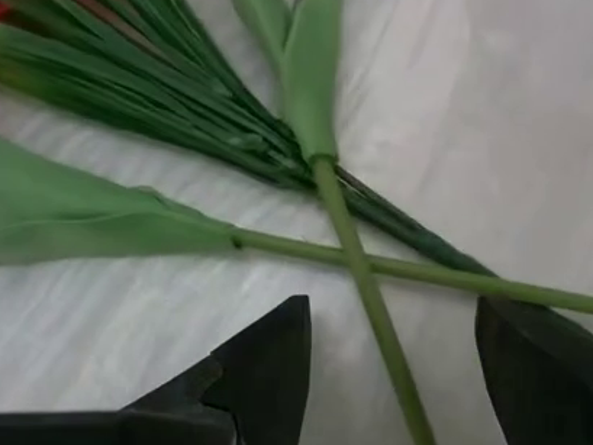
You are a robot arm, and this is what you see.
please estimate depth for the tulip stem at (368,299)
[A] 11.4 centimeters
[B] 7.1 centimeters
[A] 11.4 centimeters
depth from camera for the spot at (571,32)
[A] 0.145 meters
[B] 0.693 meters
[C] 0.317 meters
[A] 0.145 meters
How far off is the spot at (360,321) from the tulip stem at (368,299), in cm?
0.7 centimeters
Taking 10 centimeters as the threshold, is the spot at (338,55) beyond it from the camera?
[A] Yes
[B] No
[A] Yes
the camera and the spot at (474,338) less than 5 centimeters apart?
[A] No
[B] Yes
[A] No
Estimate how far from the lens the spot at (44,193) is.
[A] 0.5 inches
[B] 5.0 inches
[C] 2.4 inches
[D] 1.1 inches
[B] 5.0 inches
